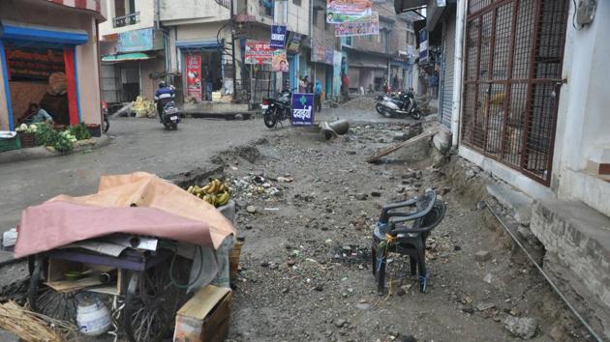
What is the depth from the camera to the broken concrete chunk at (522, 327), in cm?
344.7
